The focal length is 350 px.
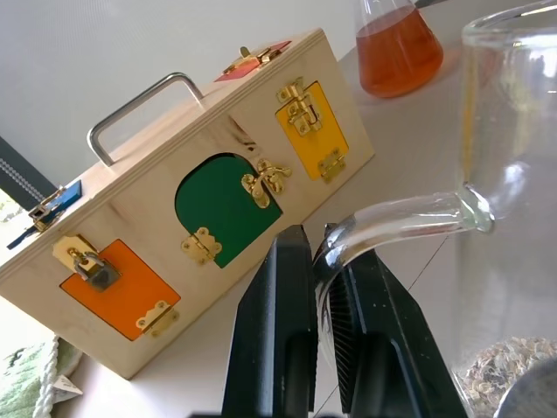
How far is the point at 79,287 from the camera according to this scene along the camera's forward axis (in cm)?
23.0

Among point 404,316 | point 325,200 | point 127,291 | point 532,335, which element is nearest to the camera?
point 404,316

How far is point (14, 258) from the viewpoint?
209 mm

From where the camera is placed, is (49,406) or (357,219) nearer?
(357,219)

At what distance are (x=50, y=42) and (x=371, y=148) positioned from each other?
0.49 meters

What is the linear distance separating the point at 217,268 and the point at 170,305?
0.05m

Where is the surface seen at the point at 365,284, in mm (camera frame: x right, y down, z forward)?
(18, 15, 69)

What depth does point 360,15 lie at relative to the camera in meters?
0.39

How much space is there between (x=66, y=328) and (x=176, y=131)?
155 millimetres

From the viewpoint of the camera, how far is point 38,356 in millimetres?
309

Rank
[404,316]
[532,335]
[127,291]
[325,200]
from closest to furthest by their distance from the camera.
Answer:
[404,316] → [532,335] → [127,291] → [325,200]

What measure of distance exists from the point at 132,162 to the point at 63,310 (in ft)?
0.36

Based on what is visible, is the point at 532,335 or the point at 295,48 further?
the point at 295,48

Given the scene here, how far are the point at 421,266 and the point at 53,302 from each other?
0.24 m

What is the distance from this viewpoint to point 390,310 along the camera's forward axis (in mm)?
65

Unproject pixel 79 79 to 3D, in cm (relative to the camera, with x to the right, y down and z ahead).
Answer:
(-30.5, -19.9, 52.3)

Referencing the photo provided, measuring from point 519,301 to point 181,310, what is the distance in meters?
0.23

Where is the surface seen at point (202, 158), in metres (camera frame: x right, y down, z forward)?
(-0.055, -0.036, 0.248)

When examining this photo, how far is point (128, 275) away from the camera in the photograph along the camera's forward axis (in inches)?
9.61

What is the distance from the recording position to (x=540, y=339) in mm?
135

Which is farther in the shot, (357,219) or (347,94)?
(347,94)

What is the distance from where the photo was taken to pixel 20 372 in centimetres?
30.1

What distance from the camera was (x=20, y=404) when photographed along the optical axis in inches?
10.71
